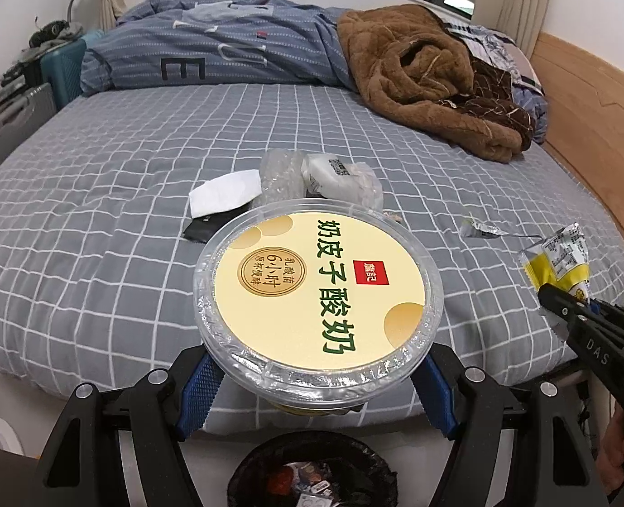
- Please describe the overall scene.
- A round container with a pale yellow label bearing green Chinese characters is held in front of a bed with a grey checked cover. A folded blue-grey quilt and a brown fleecy blanket lie towards the back of the bed, and several small packets and wrapped items rest nearer the front. A bin lined with a black bag stands on the floor below, and another black gripper holding a yellow and silver packet is visible at the right.
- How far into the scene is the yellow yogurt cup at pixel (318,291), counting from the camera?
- Approx. 8.5 cm.
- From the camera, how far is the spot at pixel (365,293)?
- Approx. 8.6 cm.
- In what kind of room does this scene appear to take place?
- The scene appears to take place in a bedroom.
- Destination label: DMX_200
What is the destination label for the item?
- DMX_200
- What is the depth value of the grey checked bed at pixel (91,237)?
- Approx. 27.3 cm.
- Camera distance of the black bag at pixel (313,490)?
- Approx. 46.6 cm.
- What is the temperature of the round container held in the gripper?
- The temperature of the container cannot be determined from the photo.
